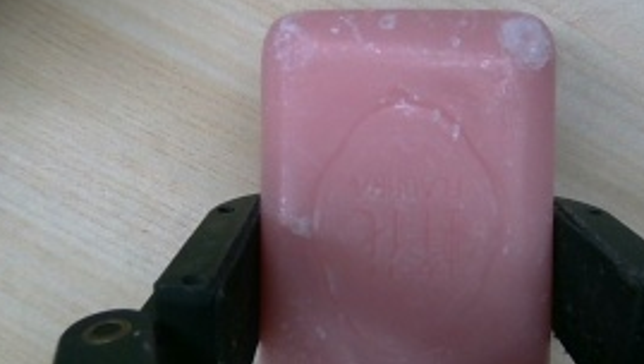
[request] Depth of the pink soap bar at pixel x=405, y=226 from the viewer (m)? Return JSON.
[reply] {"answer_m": 0.083}
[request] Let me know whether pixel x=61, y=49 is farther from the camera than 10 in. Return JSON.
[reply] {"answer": false}
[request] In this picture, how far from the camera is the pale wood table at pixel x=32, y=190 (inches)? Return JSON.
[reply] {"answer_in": 5.4}
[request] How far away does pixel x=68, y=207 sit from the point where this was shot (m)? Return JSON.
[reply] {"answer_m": 0.135}
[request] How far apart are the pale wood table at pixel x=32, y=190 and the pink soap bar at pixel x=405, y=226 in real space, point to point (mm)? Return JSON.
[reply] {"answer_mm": 102}
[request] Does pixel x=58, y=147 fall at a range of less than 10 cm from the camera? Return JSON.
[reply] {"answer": false}
